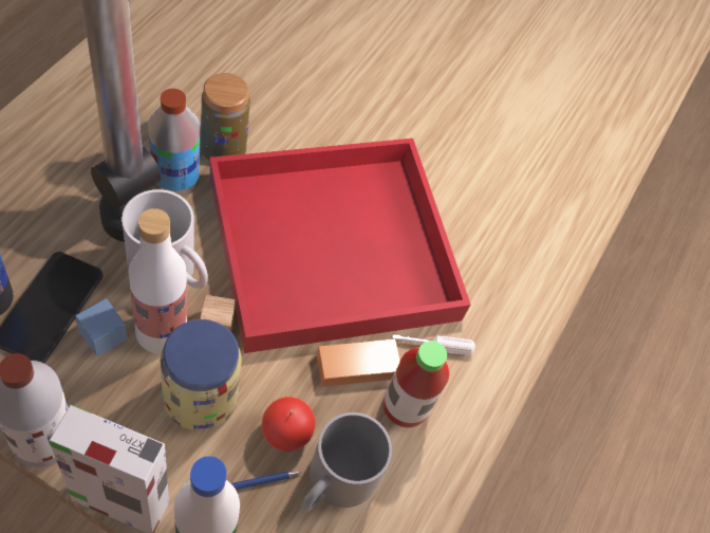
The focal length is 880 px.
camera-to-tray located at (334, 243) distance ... 115 centimetres
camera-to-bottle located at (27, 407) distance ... 83 centimetres
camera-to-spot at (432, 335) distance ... 110 centimetres
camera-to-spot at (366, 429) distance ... 97 centimetres
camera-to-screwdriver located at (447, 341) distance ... 108 centimetres
